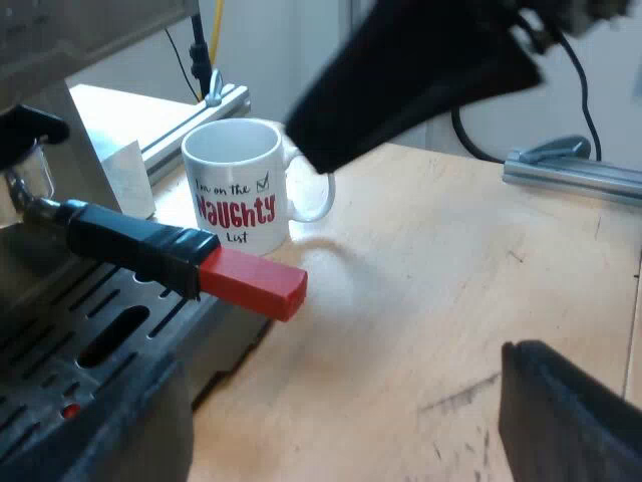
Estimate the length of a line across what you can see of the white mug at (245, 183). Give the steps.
Physical span ≈ 10.9 cm
Endpoints: (188, 134), (288, 219)
Span in the image = √((288 − 188)² + (219 − 134)²) = 131 px
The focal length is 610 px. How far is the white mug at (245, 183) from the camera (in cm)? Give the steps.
Depth = focal length × physical span ÷ span in the image = 610 × 10.9 ÷ 131 = 50.8 cm
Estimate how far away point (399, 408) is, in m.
0.395
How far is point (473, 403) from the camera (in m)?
0.397
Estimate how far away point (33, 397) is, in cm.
33.8
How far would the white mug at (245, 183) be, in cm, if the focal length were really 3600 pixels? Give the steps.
Depth = focal length × physical span ÷ span in the image = 3600 × 10.9 ÷ 131 = 299.5 cm
